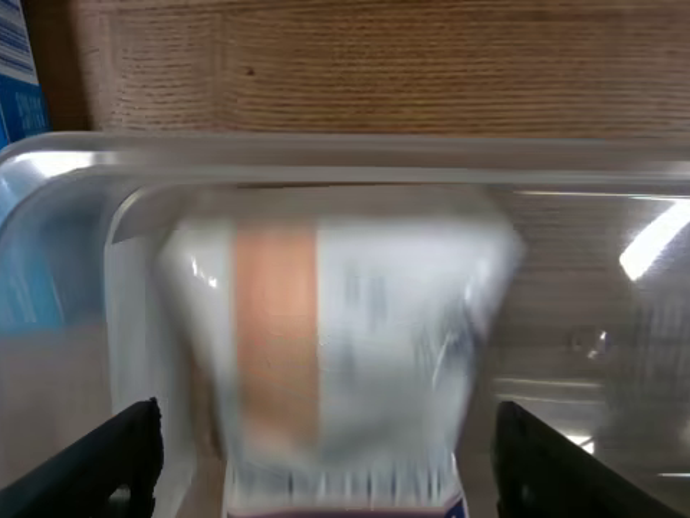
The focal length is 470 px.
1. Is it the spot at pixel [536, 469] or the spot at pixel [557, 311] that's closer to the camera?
the spot at pixel [536, 469]
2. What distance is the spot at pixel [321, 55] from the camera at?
0.156 metres
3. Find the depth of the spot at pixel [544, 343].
0.178 metres
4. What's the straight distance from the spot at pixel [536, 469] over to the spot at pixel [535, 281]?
0.108 metres
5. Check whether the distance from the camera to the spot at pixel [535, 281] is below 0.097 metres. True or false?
false
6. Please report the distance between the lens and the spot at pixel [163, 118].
0.157 metres
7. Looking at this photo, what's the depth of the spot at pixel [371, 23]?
0.156 metres
